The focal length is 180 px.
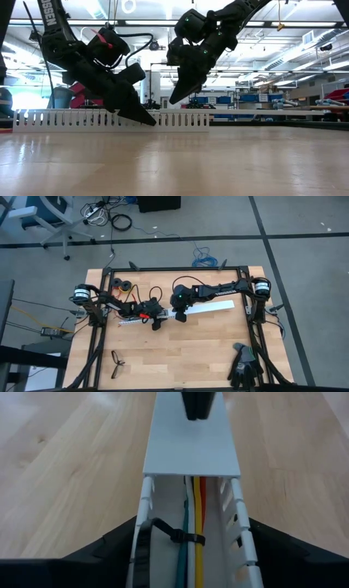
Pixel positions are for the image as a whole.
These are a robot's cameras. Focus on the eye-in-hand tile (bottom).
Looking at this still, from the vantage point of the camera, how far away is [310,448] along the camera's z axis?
16.8cm

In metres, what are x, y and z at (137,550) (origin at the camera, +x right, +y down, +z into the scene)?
(-0.016, 0.025, 0.073)

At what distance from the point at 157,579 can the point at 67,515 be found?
0.081 m

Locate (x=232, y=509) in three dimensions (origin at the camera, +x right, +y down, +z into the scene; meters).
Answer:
(0.031, 0.010, 0.098)

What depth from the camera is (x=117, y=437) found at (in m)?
0.175

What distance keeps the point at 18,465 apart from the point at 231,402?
231 millimetres

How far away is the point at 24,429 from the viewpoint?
0.181m

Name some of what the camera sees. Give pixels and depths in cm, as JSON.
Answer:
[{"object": "black plastic ziptie", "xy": [182, 536], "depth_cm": 10.7}, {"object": "long white slotted plastic channel", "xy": [237, 512], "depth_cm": 8.9}]

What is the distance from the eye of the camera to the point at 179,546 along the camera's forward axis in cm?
11.3

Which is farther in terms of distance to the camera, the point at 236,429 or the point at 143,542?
the point at 236,429

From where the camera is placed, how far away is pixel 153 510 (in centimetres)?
12.8

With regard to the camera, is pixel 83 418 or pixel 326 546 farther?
pixel 83 418

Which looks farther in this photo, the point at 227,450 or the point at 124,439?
the point at 124,439

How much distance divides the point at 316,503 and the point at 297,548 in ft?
0.310

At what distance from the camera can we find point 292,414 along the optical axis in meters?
0.201

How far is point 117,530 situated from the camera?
0.082 metres

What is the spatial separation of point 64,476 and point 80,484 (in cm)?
1.8

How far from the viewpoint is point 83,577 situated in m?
0.048
